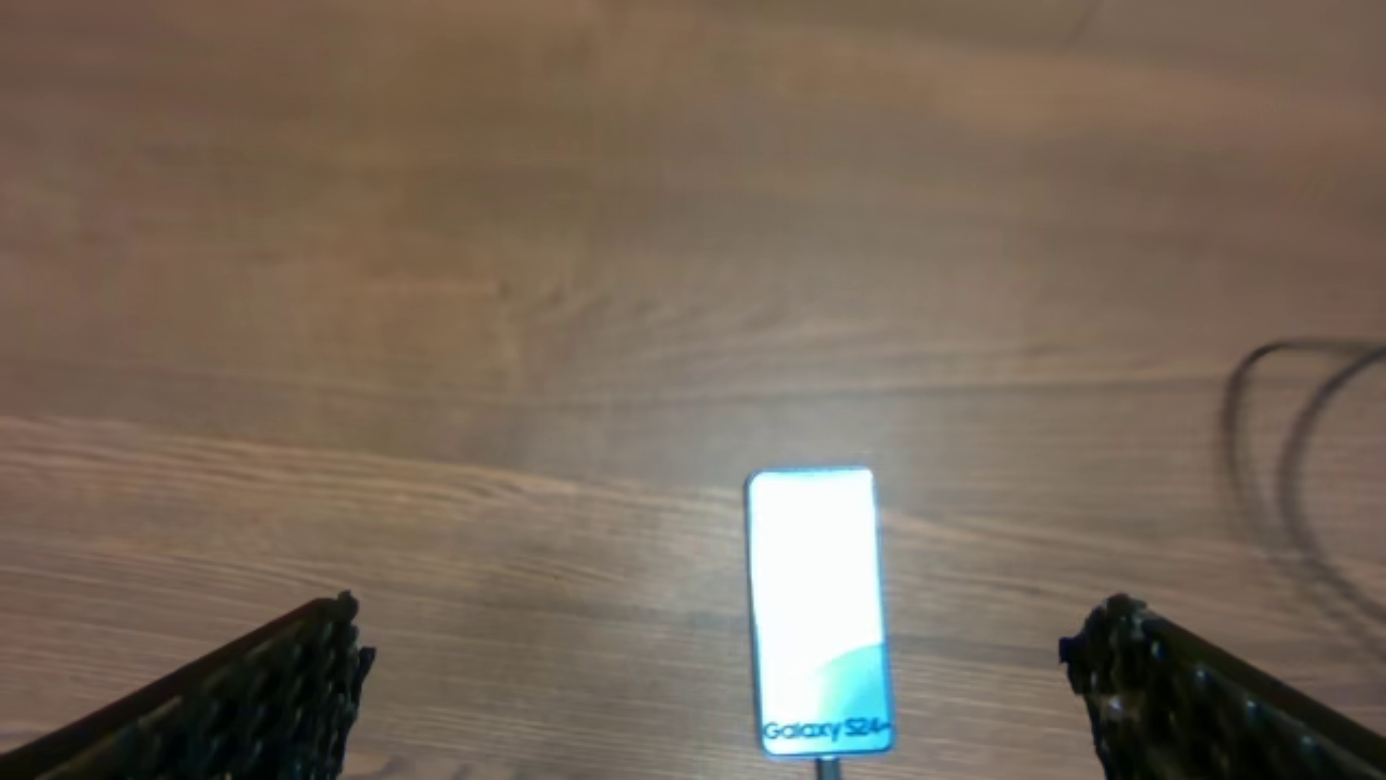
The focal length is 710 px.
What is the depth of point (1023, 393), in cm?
45.8
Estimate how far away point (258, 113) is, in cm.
48.6
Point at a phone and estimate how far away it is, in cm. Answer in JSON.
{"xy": [826, 707], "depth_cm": 39.2}
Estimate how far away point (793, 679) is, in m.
0.40
